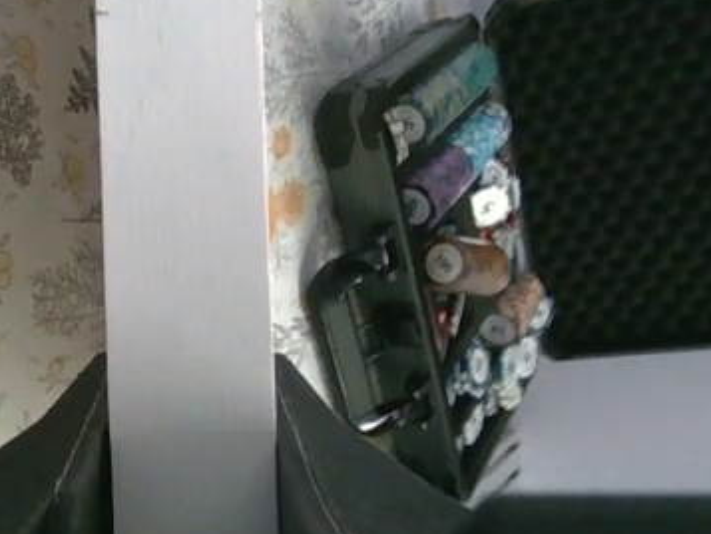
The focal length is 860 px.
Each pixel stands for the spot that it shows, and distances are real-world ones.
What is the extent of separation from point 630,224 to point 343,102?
325 mm

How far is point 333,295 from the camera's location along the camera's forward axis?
0.566m

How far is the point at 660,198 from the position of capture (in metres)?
0.758

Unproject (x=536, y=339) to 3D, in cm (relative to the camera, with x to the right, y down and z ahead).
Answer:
(15.8, 6.5, 81.4)

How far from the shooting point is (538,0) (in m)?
0.704

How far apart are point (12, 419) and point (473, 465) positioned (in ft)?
1.440

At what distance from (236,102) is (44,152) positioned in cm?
30.3

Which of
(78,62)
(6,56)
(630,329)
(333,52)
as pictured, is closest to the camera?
(6,56)

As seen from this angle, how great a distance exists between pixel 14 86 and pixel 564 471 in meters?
0.746

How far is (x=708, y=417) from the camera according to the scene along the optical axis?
0.868 meters

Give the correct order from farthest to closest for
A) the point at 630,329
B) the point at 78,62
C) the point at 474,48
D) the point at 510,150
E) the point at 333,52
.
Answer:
the point at 630,329 → the point at 510,150 → the point at 474,48 → the point at 333,52 → the point at 78,62

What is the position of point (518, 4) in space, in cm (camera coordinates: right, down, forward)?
(12.6, -20.9, 70.7)

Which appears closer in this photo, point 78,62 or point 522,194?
point 78,62

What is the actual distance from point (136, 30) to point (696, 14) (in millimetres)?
674

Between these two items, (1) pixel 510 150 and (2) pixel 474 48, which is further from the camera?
(1) pixel 510 150

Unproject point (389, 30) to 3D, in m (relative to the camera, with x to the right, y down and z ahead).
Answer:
(0.023, -0.185, 0.681)

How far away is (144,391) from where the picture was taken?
99mm

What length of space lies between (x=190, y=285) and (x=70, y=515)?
0.103ft

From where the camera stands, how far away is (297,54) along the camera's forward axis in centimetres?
56.3

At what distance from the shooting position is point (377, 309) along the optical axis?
0.610 meters

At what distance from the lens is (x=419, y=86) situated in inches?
23.64

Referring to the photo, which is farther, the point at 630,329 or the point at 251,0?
the point at 630,329

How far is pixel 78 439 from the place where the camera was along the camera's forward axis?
9.5cm
